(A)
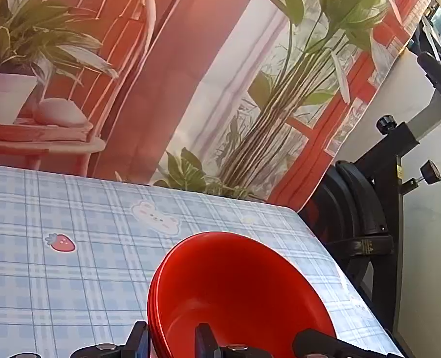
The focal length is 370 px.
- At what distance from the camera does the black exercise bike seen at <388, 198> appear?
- about 32.2 in
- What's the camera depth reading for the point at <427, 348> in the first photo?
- about 34.6 in
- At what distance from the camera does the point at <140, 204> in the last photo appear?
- about 18.0 in
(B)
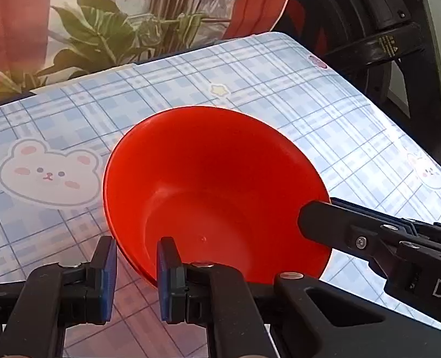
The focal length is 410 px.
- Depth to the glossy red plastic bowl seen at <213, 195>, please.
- about 8.7 in
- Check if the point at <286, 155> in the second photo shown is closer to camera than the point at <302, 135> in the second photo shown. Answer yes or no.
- yes
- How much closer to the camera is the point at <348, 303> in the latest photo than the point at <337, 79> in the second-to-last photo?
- 24.3 in
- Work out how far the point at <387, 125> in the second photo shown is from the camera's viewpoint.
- about 16.0 in
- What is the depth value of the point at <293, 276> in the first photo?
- about 8.2 in
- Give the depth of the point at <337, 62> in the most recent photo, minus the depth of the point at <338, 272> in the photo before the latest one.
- 3.6 in
